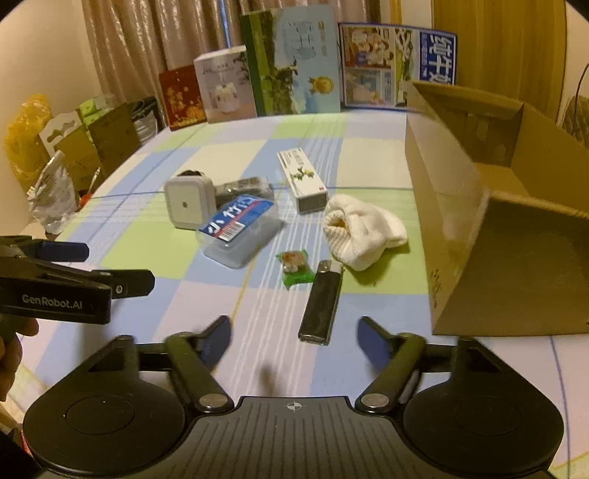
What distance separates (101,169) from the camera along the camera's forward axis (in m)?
0.97

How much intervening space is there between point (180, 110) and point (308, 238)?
569 millimetres

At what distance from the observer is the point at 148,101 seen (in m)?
1.30

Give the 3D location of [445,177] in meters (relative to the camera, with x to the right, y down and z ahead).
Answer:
(0.114, -0.058, 0.178)

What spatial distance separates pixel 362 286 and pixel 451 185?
0.385 ft

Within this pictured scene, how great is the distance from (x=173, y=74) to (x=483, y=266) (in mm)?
736

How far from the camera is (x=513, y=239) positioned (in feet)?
0.38

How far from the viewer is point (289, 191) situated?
14.21 inches

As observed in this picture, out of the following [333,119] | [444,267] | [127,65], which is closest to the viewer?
[444,267]

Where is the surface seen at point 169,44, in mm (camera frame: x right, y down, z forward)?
(-717, -1216, 1124)

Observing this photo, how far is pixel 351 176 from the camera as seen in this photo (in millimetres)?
375

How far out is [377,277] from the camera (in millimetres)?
244

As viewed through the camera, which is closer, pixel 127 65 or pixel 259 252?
pixel 259 252

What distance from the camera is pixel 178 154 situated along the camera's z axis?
0.52m

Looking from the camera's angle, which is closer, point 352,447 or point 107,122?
point 352,447

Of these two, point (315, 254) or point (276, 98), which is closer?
point (315, 254)

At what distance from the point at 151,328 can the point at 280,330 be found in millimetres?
122

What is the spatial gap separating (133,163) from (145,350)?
23.88 inches

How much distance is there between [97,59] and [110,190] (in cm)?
169.5

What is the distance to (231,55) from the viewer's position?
1.625 feet

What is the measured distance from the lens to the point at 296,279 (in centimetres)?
24.8

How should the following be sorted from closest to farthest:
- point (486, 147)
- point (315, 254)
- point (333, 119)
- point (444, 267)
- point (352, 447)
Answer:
point (352, 447), point (444, 267), point (315, 254), point (486, 147), point (333, 119)

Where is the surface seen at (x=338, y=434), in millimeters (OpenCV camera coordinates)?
(9, 37, 47)
